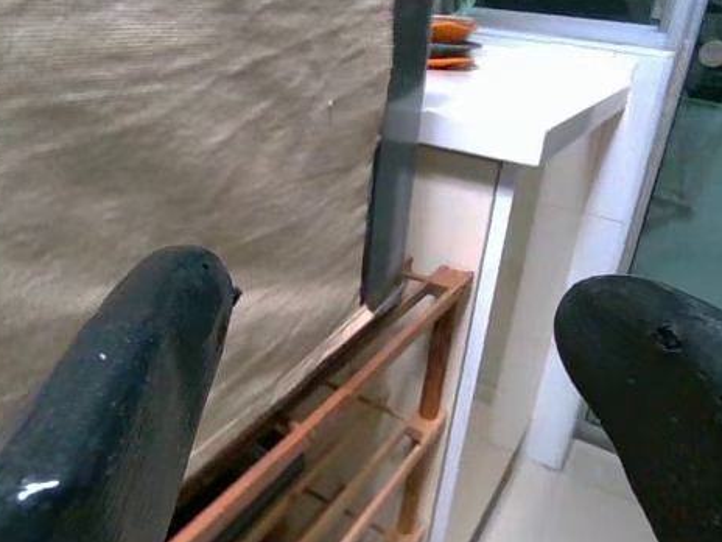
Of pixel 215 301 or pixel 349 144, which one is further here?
pixel 349 144

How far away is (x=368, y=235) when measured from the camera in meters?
0.431

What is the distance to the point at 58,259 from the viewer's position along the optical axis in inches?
8.57

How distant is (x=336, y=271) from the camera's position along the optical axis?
1.321 ft

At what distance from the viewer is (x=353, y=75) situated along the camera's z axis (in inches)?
13.84

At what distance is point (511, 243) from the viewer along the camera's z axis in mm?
629

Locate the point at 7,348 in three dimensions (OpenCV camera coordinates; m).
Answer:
(-0.118, 0.026, 0.210)

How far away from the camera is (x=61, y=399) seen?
0.060 metres

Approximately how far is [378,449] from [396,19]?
42.0 centimetres

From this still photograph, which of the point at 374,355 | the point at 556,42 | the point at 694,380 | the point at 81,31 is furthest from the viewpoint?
the point at 556,42

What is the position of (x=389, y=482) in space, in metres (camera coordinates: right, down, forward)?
(0.027, 0.201, 0.614)

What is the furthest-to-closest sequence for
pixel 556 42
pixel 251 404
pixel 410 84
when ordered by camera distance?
pixel 556 42
pixel 410 84
pixel 251 404

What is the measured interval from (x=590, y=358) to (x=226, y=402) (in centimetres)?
26.0

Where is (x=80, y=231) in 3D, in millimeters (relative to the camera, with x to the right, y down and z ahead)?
(-100, -14, 223)

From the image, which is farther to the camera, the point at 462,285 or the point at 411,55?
the point at 462,285

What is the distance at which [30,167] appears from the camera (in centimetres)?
20.0

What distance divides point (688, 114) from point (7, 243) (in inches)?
48.76

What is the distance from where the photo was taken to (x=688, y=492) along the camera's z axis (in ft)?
0.245

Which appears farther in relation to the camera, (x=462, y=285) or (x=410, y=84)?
(x=462, y=285)

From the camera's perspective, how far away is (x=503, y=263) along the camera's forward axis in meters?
0.628

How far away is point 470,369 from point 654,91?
53.5 cm

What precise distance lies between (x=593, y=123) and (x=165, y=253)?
29.59 inches

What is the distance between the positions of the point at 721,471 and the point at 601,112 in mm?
795
